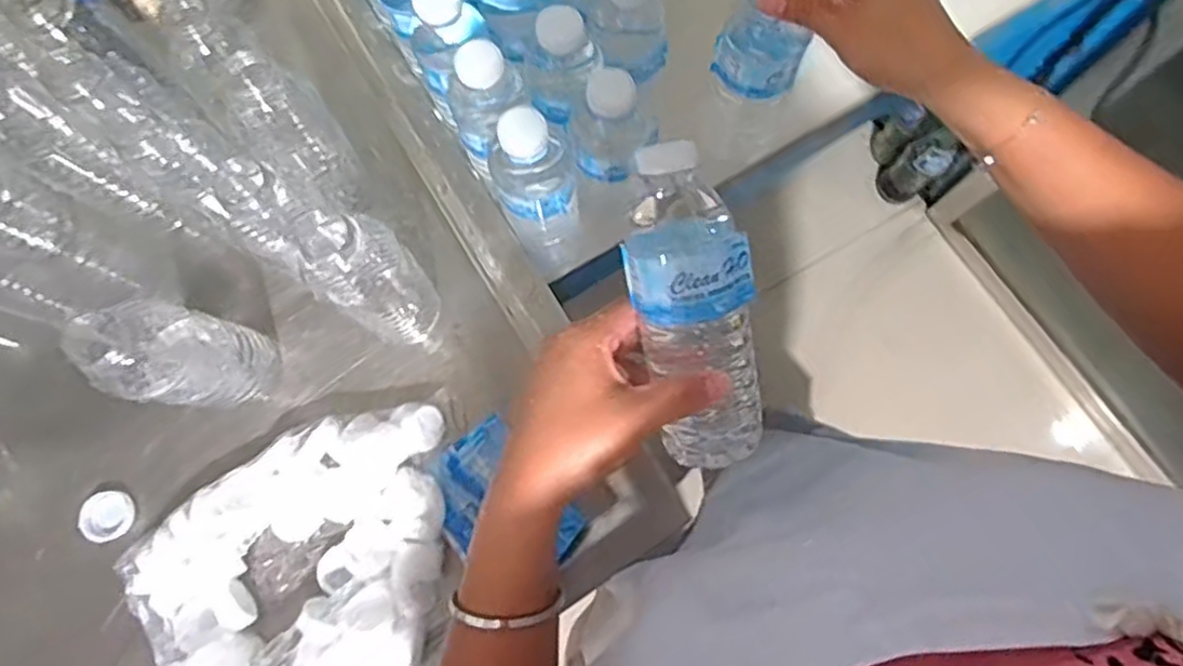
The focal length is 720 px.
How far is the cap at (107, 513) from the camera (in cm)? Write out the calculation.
Edges: (77, 516), (137, 516)
True size: about 4.1 cm
Size in the image = 137 - 77 = 60 px
Depth = focal length * true size / size in the image = 720 * 4.1 / 60 = 49.2 cm
